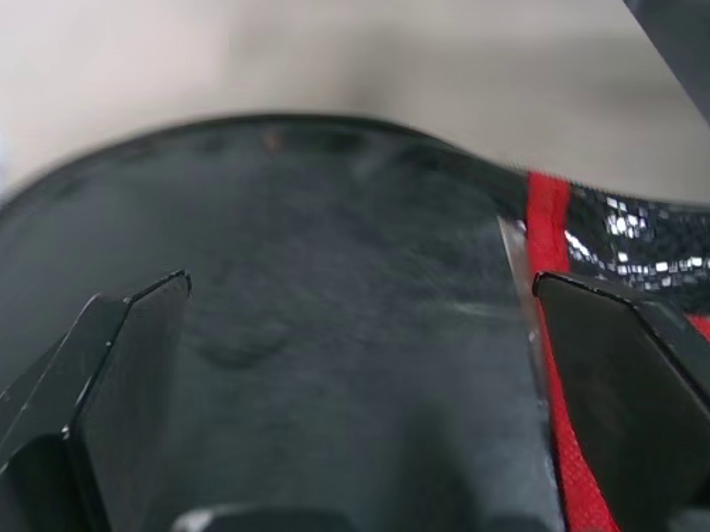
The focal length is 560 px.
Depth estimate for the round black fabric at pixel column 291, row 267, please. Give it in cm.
16.5 centimetres
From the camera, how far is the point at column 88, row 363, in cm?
6.5 centimetres
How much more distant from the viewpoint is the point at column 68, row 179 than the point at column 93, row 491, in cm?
11.6 centimetres
